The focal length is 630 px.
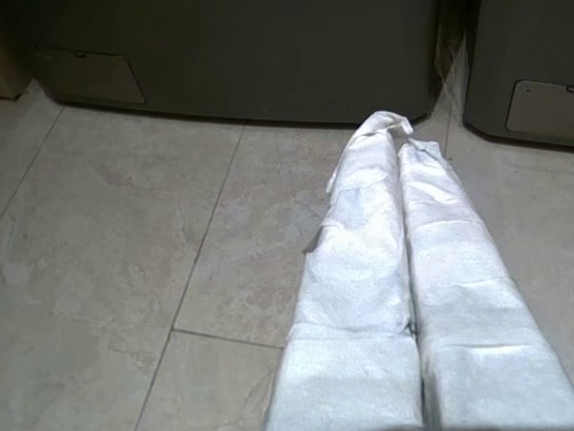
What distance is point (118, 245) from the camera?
1.019m

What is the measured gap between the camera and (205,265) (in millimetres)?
976

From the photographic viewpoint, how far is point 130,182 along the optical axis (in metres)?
1.082

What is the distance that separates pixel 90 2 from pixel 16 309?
469 millimetres

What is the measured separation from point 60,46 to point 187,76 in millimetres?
209

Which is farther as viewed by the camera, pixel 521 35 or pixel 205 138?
pixel 205 138

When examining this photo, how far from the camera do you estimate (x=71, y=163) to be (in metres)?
1.121

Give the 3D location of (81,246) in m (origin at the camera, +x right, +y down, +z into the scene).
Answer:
(-0.323, 0.048, 1.027)

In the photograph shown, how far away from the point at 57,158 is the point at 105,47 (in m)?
0.236

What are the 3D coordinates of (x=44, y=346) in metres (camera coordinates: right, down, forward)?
(-0.348, 0.188, 0.948)

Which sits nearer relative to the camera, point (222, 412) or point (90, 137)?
point (222, 412)

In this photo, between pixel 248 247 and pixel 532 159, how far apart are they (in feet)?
1.557

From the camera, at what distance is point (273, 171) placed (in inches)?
41.39

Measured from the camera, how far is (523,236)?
3.022 ft

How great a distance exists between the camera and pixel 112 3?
36.09 inches

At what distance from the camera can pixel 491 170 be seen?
0.989m

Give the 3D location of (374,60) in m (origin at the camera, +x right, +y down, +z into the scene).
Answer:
(0.129, -0.228, 0.919)

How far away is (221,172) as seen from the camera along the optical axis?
1064 millimetres

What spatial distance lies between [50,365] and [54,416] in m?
0.076

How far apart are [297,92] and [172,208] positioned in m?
0.275
